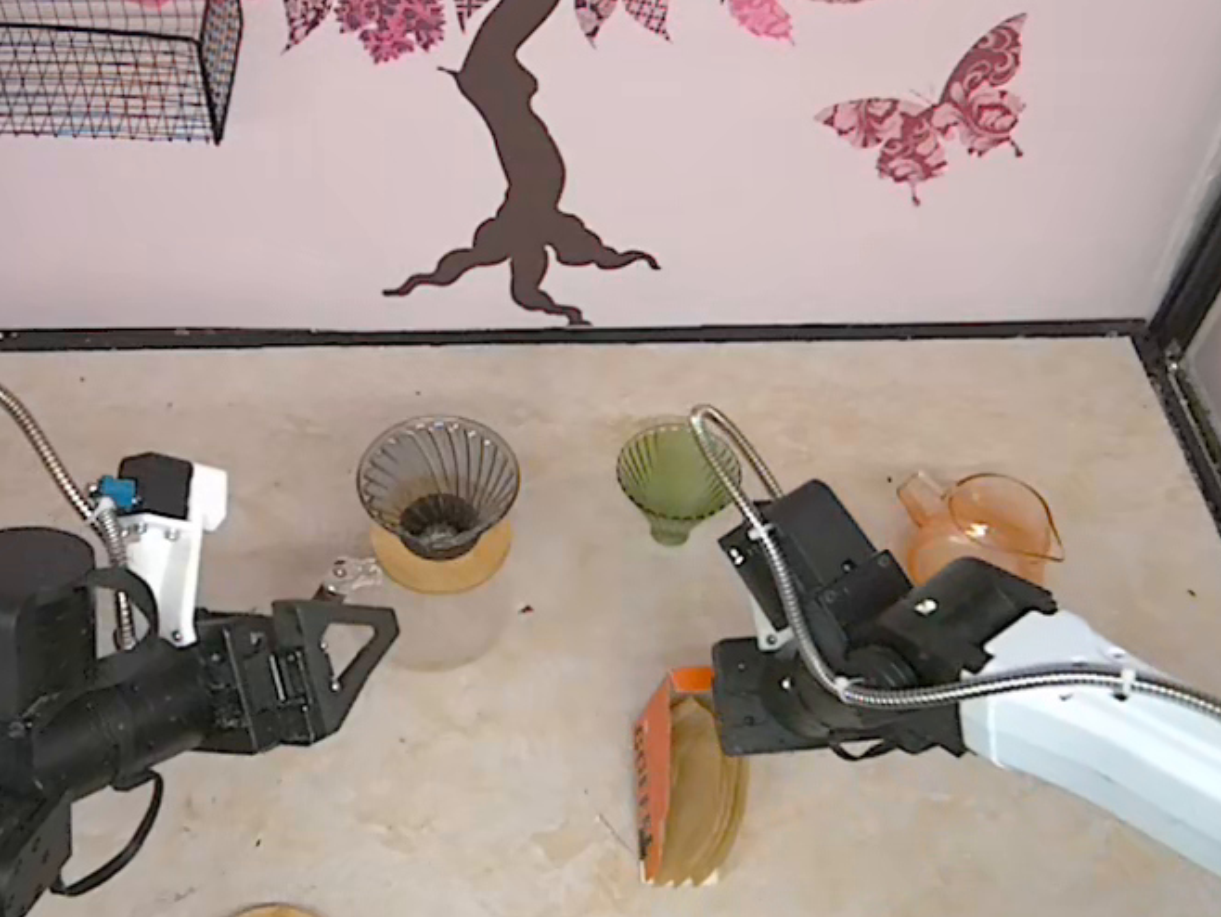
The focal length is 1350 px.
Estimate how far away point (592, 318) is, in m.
1.260
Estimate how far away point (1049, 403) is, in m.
1.194
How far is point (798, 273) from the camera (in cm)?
124.2
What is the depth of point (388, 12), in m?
1.035
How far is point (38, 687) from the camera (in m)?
0.550
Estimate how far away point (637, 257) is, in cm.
123.4
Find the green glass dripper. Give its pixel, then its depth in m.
(680, 474), 1.068 m
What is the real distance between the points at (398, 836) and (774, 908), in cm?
26.1
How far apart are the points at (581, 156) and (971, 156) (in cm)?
33.9
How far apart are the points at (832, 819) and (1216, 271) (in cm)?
63.4
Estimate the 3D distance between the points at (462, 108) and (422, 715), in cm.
49.4
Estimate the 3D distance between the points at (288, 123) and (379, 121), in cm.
7.4
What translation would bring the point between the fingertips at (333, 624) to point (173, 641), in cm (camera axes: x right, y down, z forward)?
-6.7, -0.2, -8.4
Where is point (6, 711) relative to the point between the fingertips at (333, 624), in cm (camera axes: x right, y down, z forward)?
-11.0, 1.2, -18.9
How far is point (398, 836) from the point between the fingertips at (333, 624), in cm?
27.1
